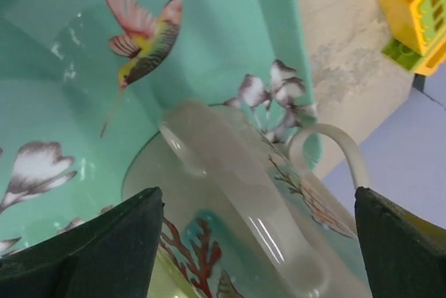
1. Is the gripper lined up with the toy bricks at 432,10 to within 5 cm?
A) Yes
B) No
B) No
2. What's the remaining forward stroke to the toy bricks at 432,10?
A) 5.0 cm
B) 16.3 cm
C) 29.2 cm
D) 9.1 cm
B) 16.3 cm
3. How far away is the green tray at 269,1 from the hand's fingertips?
A) 15.0 cm
B) 10.1 cm
B) 10.1 cm
